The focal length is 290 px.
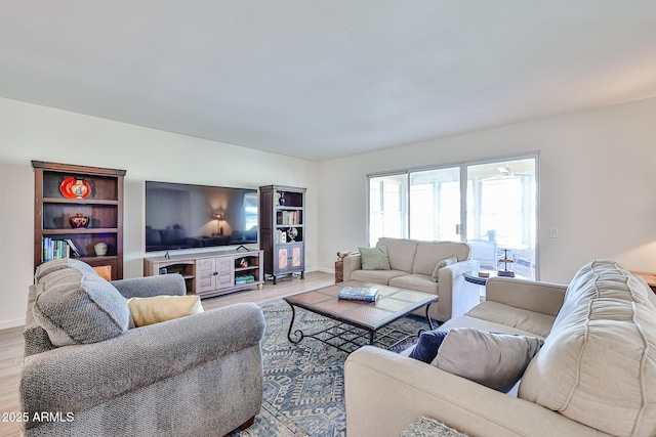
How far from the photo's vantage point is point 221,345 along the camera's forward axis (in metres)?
1.43

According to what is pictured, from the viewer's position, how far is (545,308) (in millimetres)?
2176

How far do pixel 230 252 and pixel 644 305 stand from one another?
440 cm

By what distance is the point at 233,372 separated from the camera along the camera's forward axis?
1.50m

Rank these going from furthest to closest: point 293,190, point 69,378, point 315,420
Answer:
point 293,190 → point 315,420 → point 69,378

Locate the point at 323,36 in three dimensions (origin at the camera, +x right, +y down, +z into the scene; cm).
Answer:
(-3, -125, 197)

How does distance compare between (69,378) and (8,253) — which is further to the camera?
(8,253)

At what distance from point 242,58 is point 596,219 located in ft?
13.5

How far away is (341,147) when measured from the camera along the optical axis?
5.11 m

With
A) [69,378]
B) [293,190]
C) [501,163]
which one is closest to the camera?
[69,378]

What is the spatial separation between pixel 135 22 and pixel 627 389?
281 centimetres

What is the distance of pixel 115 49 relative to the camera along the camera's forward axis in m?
2.13

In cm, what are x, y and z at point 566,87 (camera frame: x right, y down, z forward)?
(228, -125, 274)

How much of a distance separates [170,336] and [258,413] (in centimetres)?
81

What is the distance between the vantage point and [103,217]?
3.60 meters

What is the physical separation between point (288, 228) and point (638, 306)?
4801mm

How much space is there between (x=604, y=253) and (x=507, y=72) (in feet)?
8.00

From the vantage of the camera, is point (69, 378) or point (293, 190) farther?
point (293, 190)

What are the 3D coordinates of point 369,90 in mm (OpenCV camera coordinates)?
(406, -1254, 2811)

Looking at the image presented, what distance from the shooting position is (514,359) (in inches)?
39.4

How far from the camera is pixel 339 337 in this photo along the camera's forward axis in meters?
2.62

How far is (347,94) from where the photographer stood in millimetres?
2898

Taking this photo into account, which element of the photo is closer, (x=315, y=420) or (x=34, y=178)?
(x=315, y=420)
